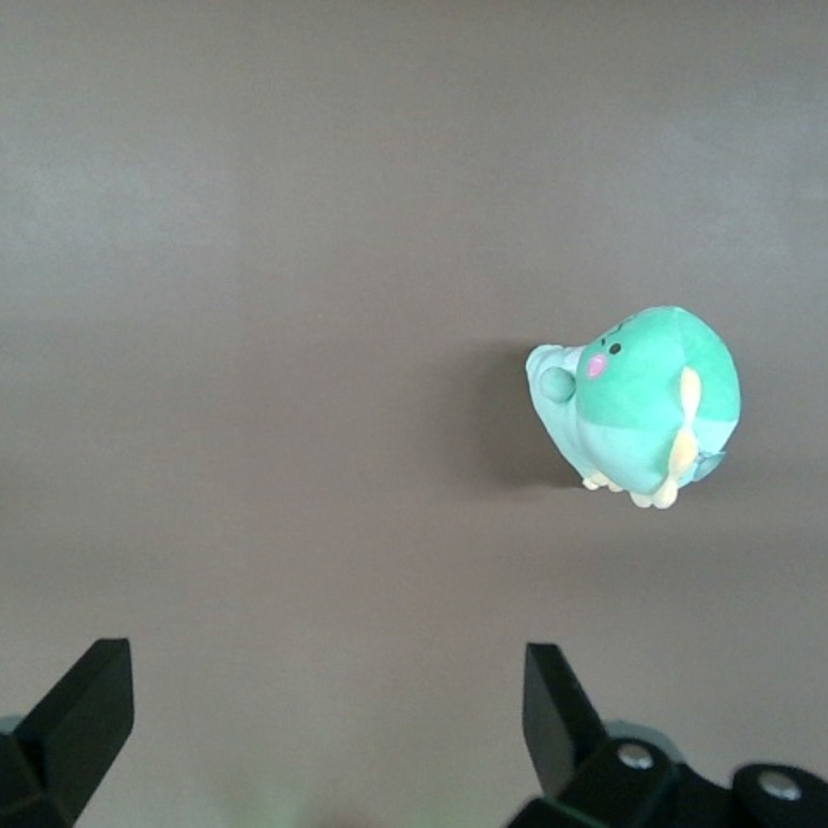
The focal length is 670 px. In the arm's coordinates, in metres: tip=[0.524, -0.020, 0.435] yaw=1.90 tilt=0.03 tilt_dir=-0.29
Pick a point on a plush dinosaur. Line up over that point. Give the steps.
Plush dinosaur: at (640, 404)
Where the gripper would land: (370, 414)
Offset right in the picture ~ 0.175 m
Offset up in the picture ~ 0.029 m
Picture right, in the arm's axes = (cos(yaw), sin(yaw)) = (cos(1.90), sin(1.90)) = (-0.323, 0.946)
Picture up, in the arm's axes = (-sin(yaw), cos(yaw)) = (-0.946, -0.323)
Move = offset right * picture right + offset up * picture up = 0.175 * (-0.323, 0.946) + 0.029 * (-0.946, -0.323) = (-0.084, 0.156) m
Goal = tip + move = (0.524, -0.020) + (-0.084, 0.156) = (0.440, 0.136) m
Distance to move = sqrt((-0.084)**2 + 0.156**2) = 0.177 m
Lined up before the move (within 0.02 m)? 0.177 >= 0.02, so no
